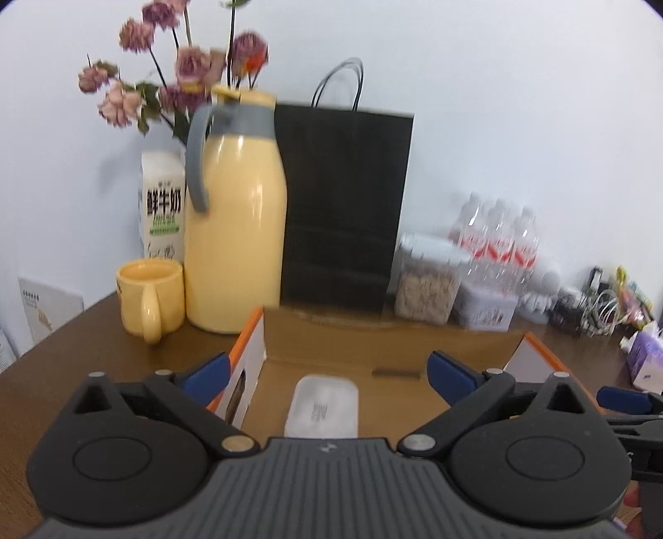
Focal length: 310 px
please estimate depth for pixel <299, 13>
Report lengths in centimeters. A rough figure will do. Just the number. 46
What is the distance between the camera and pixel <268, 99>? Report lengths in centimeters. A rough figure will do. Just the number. 34
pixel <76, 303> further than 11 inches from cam Yes
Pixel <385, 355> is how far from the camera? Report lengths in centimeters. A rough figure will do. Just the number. 34
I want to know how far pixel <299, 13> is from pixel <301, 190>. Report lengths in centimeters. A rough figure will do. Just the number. 40
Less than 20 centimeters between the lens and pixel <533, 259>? No
